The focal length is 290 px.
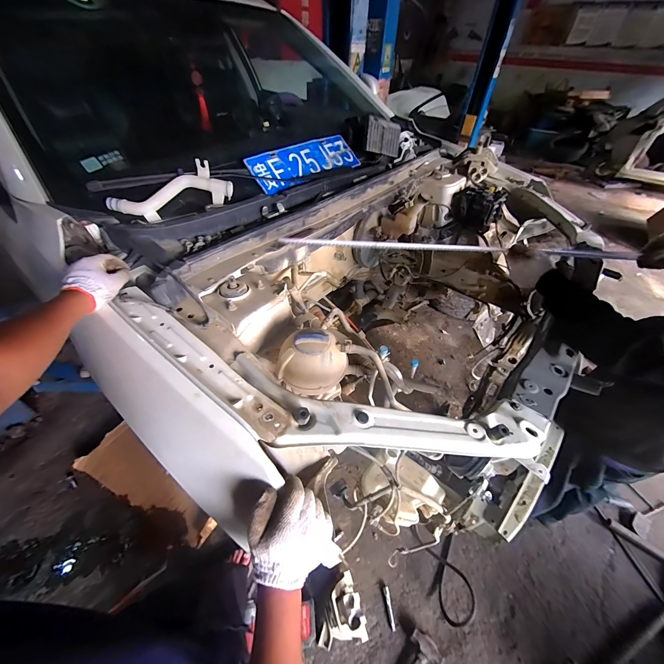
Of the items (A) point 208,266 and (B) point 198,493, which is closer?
(B) point 198,493

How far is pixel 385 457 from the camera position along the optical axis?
695 millimetres

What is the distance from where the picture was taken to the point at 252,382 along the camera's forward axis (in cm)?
53.8

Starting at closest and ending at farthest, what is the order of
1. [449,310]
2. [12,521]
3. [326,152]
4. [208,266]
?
1. [208,266]
2. [326,152]
3. [12,521]
4. [449,310]

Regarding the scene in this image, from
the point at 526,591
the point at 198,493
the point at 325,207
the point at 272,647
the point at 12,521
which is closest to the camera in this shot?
the point at 272,647

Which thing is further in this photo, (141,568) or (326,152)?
(141,568)

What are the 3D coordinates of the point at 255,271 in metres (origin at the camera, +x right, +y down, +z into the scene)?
(-0.214, -0.170, 0.798)

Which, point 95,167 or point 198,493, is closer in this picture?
point 198,493

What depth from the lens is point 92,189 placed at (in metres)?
0.721

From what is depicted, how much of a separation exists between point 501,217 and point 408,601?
1.647 m

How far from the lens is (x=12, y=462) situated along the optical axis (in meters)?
1.438

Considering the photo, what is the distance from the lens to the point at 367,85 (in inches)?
58.32

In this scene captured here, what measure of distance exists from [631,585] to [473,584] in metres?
0.663

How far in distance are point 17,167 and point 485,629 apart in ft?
9.080

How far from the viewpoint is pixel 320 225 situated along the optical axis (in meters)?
0.840

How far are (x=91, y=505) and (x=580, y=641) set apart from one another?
2.018 meters

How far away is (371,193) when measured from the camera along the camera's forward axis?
95.5cm

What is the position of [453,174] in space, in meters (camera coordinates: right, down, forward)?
(0.545, -0.707, 1.284)

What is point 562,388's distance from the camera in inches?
23.06

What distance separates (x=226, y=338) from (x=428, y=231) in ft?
3.769

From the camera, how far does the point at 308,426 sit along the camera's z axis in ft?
1.570

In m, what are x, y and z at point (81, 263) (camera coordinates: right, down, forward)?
(-0.476, -0.129, 0.542)

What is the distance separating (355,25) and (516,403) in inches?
90.33
